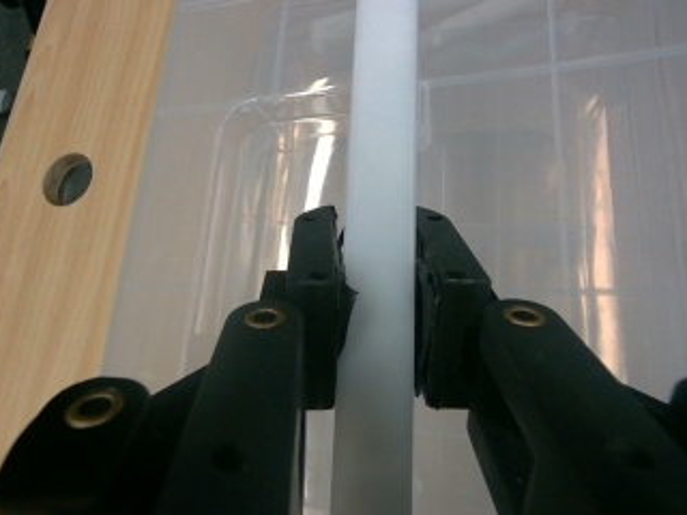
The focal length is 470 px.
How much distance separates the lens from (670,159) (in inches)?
11.75

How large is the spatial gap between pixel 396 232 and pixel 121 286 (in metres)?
0.315

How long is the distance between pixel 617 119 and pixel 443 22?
0.474 feet

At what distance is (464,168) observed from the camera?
0.322 metres

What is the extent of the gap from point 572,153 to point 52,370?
15.94 inches

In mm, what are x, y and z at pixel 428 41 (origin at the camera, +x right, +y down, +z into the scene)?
(64, -164, 354)

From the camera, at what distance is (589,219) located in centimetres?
29.8

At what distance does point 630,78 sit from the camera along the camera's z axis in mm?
316

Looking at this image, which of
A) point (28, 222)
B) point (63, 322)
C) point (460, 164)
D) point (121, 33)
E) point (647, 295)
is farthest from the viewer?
point (121, 33)

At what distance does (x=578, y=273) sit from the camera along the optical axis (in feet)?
0.956

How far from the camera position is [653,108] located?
0.309 meters

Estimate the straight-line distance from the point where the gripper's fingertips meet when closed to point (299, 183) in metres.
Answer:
0.248

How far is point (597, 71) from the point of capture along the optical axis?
32.2 cm

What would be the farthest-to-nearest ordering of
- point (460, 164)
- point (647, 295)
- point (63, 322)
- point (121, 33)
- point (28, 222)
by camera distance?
1. point (121, 33)
2. point (28, 222)
3. point (63, 322)
4. point (460, 164)
5. point (647, 295)

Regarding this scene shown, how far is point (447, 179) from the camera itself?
323 millimetres

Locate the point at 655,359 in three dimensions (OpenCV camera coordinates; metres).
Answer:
(0.182, 0.059, 0.272)

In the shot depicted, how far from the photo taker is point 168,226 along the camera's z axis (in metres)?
0.361

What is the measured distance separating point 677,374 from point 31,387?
437 mm

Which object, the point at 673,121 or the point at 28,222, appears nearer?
the point at 673,121

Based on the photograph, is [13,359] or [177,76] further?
[177,76]

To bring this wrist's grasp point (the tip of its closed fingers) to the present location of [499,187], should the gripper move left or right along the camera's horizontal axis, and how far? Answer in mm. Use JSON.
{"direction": "right", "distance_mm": 101}

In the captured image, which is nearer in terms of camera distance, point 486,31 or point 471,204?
point 471,204

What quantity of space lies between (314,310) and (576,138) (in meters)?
0.294

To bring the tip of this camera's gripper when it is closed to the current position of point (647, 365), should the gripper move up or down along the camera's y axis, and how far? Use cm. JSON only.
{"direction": "down", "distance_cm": 6.8}

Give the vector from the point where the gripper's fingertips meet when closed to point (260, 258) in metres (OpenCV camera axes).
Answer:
(-0.063, 0.005, 0.230)

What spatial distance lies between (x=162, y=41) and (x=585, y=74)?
349 mm

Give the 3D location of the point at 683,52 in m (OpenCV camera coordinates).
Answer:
(0.229, -0.138, 0.314)
